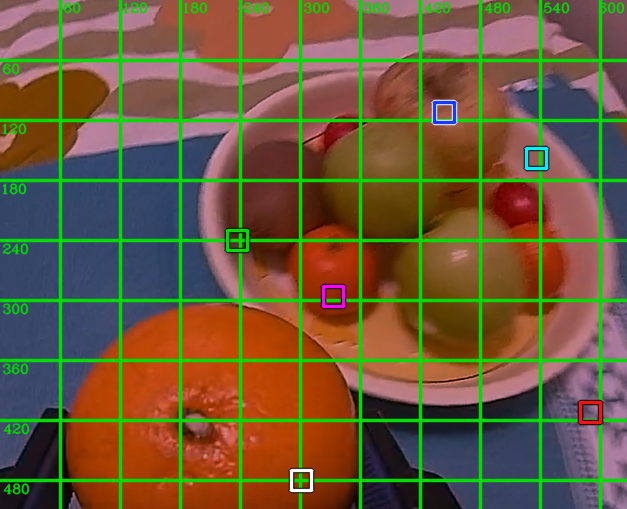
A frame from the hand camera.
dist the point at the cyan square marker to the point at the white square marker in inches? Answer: About 10.1 inches.
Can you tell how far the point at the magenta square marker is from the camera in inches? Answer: About 8.9 inches.
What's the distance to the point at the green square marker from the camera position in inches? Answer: About 9.5 inches.
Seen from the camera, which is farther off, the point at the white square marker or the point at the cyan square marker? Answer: The point at the cyan square marker.
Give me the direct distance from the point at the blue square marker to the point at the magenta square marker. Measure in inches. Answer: About 4.0 inches.
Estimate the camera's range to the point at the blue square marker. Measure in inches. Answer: About 9.6 inches.
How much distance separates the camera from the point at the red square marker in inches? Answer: About 8.8 inches.
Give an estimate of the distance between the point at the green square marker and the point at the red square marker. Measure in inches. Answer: About 7.2 inches.
